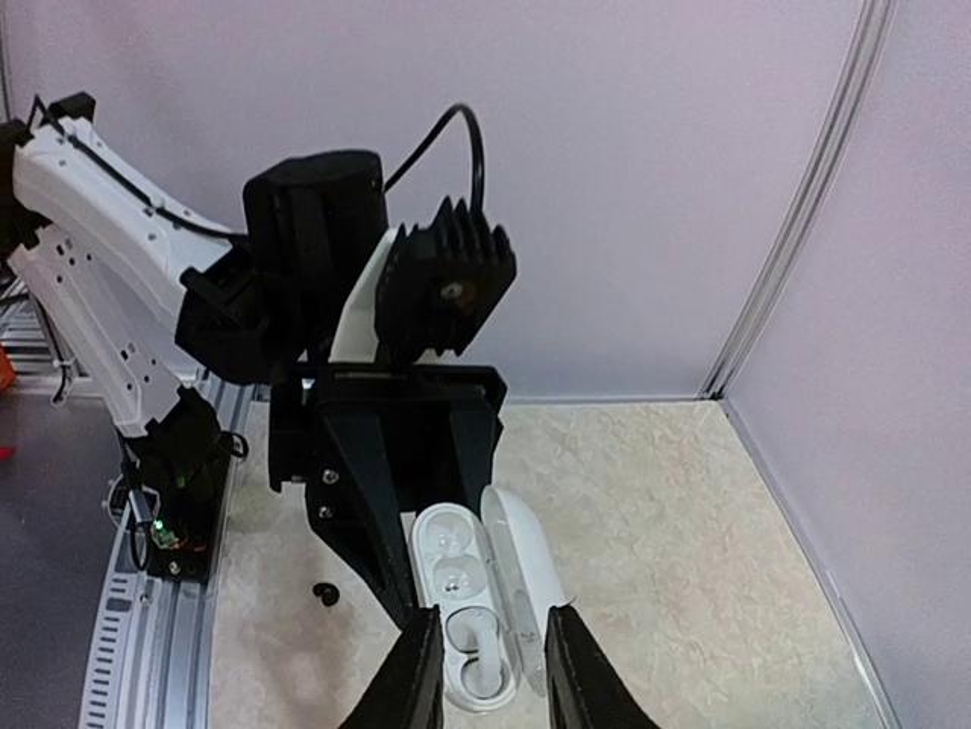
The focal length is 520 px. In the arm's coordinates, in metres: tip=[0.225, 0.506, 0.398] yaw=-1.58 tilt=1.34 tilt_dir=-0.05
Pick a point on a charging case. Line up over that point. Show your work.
Charging case: pixel (487, 570)
Where the gripper would land: (464, 693)
Gap right in the image ≈ 0.006 m
Gap up in the image ≈ 0.036 m
Image right, in the arm's axes = (cos(yaw), sin(yaw)) = (cos(-1.58), sin(-1.58)) = (-0.009, -1.000)
Image up, in the arm's axes = (-sin(yaw), cos(yaw)) = (1.000, -0.009)
Move = gap right · image right + gap up · image up = 0.006 · (-0.009, -1.000) + 0.036 · (1.000, -0.009) = (0.036, -0.006) m
Target = tip + move = (0.225, 0.506) + (0.036, -0.006) = (0.261, 0.500) m
Length of the move = √(0.036² + (-0.006)²) = 0.036 m
Lined up already (within 0.02 m)? 0.036 ≥ 0.02, so no
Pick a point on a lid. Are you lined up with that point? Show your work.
Lid: pixel (531, 588)
Where the gripper would land: (464, 693)
Gap right in the image ≈ 0.016 m
Gap up in the image ≈ 0.024 m
Image right, in the arm's axes = (cos(yaw), sin(yaw)) = (cos(-1.58), sin(-1.58)) = (-0.009, -1.000)
Image up, in the arm's axes = (-sin(yaw), cos(yaw)) = (1.000, -0.009)
Move = gap right · image right + gap up · image up = 0.016 · (-0.009, -1.000) + 0.024 · (1.000, -0.009) = (0.024, -0.016) m
Target = tip + move = (0.225, 0.506) + (0.024, -0.016) = (0.249, 0.490) m
Length of the move = √(0.024² + (-0.016)²) = 0.029 m
Lined up (within 0.02 m)? 0.029 ≥ 0.02, so no
